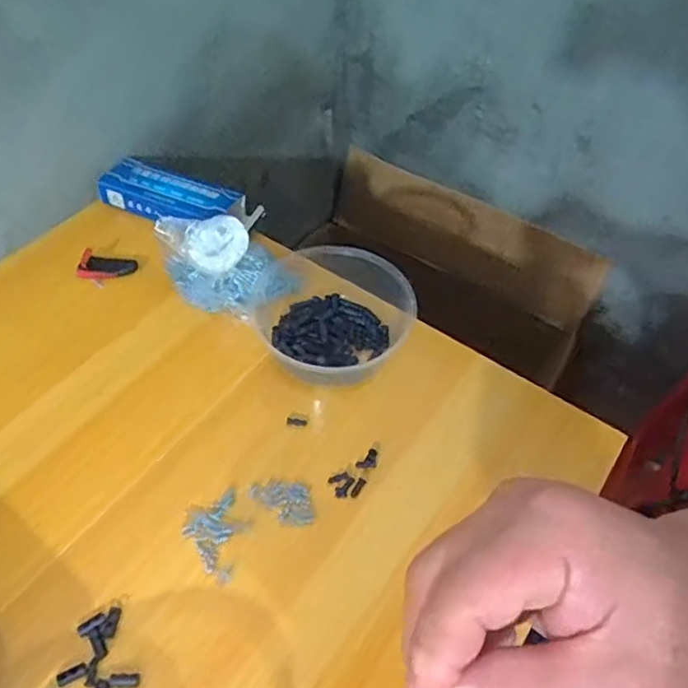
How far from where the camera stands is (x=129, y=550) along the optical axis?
474 mm

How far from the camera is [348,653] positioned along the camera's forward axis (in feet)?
1.457

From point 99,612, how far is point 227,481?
0.124m

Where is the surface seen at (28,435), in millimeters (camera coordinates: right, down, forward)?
(-259, 75, 523)

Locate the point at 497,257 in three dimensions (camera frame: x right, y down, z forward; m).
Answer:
(0.236, -0.134, 0.985)

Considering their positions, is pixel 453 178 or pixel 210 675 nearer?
pixel 210 675

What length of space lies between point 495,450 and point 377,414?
0.103 m

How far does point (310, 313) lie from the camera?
1.973 ft

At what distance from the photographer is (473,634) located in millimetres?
207

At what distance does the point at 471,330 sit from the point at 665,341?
0.964ft

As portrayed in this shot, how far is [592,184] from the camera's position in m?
0.834

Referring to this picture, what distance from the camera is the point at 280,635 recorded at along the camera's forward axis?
1.453 feet

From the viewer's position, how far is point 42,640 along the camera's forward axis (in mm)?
438

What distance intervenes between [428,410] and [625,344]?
0.547 m

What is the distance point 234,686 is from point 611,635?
0.301m

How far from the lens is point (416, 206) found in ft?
3.262

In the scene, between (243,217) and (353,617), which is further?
(243,217)

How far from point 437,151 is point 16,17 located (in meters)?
0.581

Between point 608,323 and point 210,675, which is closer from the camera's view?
point 210,675

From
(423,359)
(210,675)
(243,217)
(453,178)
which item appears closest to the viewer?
(210,675)

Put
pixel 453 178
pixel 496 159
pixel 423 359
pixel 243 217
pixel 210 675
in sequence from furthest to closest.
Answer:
pixel 453 178 → pixel 496 159 → pixel 243 217 → pixel 423 359 → pixel 210 675

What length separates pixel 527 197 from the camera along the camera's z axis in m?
0.913

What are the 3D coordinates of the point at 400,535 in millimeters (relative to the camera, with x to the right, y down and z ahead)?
(42, 144, 491)
